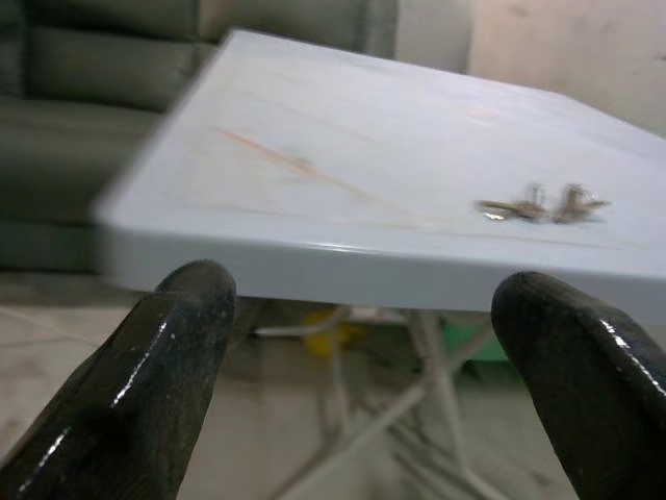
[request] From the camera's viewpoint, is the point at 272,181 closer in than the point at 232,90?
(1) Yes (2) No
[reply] (1)
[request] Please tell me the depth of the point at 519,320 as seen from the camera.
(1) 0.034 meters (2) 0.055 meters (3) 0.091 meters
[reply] (3)
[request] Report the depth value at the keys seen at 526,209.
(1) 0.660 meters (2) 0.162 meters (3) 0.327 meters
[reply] (3)
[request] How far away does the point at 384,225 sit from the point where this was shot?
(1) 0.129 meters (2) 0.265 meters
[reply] (2)
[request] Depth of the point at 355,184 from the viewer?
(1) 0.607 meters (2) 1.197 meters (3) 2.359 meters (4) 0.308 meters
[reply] (4)
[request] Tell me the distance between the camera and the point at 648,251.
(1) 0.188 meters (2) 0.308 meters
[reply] (2)
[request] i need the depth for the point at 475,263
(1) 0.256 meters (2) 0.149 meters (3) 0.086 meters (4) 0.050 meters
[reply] (1)
